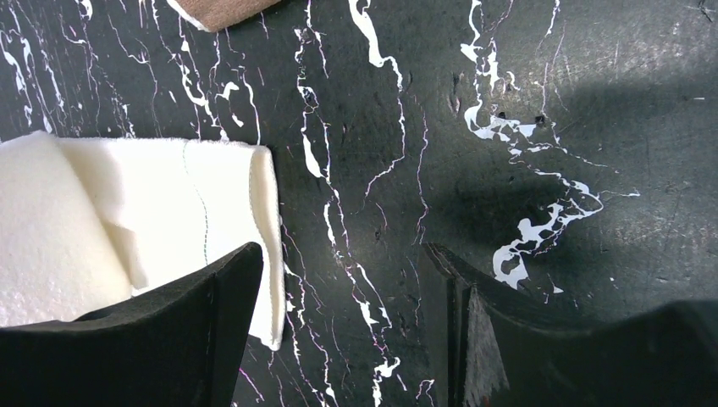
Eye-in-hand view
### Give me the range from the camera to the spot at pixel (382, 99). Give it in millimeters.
~190 mm

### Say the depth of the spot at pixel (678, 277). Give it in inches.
~5.7 in

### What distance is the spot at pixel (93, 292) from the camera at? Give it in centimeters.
~29.7 cm

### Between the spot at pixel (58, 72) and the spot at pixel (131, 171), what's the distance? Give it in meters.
~0.152 m

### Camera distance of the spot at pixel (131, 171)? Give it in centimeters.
~29.6 cm

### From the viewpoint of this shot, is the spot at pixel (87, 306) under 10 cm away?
No

